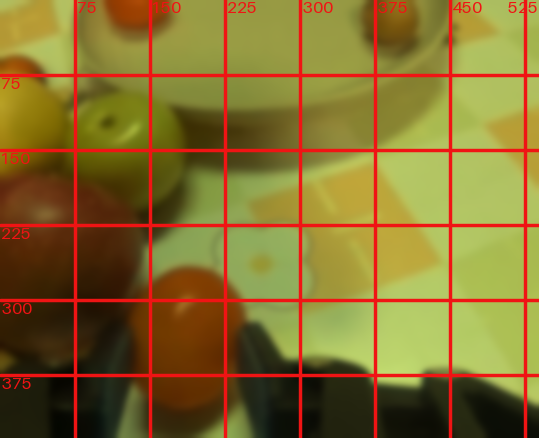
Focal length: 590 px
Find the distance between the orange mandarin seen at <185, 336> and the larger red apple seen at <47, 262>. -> 5.0 centimetres
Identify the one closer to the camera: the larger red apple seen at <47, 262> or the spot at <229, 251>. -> the larger red apple seen at <47, 262>
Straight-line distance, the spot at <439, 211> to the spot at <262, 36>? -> 13.5 centimetres
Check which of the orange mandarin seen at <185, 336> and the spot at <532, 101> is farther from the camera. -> the spot at <532, 101>
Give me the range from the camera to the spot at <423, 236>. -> 21.8 centimetres
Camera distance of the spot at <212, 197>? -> 23.8 centimetres
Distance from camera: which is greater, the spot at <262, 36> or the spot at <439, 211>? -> the spot at <262, 36>
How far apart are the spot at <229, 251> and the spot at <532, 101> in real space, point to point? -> 15.9 centimetres
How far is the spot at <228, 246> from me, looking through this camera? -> 22.2 centimetres
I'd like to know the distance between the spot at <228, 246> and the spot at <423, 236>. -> 7.3 centimetres
